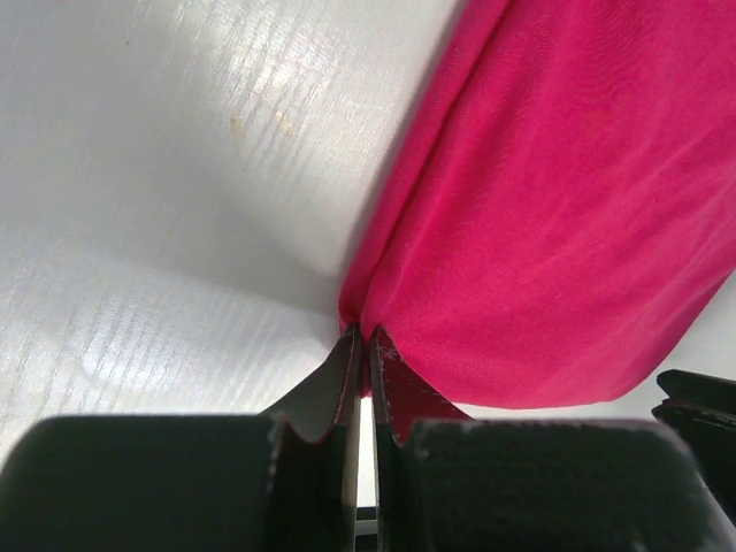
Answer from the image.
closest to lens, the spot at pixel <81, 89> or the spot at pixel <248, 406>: the spot at pixel <81, 89>
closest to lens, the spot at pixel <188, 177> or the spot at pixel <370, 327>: the spot at pixel <188, 177>
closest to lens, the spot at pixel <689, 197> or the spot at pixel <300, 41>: the spot at pixel <300, 41>
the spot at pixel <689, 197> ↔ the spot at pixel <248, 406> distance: 186 millimetres
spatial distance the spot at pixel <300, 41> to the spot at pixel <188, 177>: 39 millimetres
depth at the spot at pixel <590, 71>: 129 millimetres
